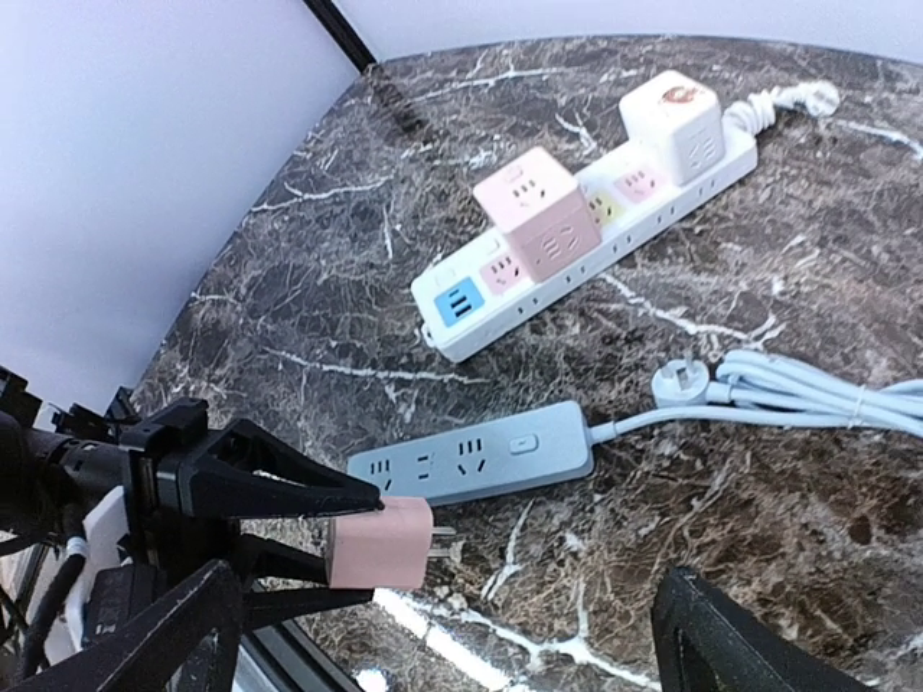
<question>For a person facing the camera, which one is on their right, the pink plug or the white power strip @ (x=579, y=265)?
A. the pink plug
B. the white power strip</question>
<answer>A</answer>
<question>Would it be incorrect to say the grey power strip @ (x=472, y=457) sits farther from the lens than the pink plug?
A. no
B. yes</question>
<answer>A</answer>
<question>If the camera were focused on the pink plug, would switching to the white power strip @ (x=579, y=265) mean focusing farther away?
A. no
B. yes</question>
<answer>B</answer>
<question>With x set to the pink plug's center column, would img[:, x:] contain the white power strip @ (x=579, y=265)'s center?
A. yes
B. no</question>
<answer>A</answer>
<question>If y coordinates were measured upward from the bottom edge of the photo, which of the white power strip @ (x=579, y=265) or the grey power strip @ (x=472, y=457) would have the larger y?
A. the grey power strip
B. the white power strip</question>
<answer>B</answer>
